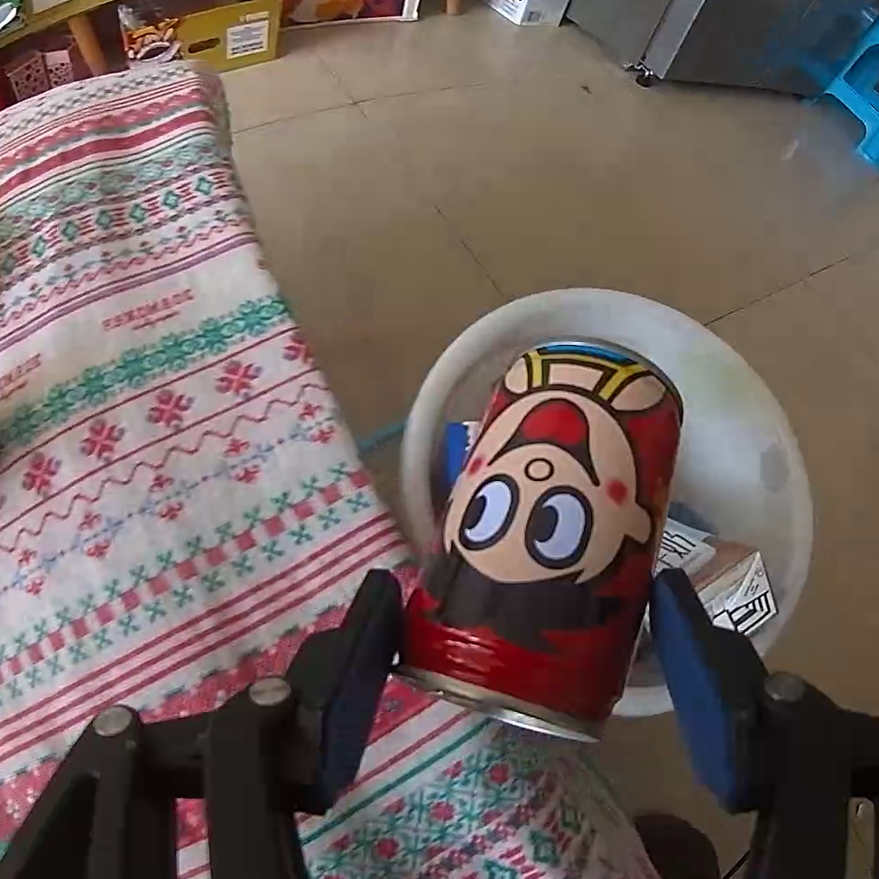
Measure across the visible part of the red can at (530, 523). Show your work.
Actual size ≈ 4.5 cm
Edges: (449, 496), (653, 564)
Size in the image = √((653 − 449)² + (564 − 496)²) = 215 px
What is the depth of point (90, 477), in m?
0.145
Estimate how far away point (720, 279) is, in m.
0.776
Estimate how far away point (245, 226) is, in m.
0.211
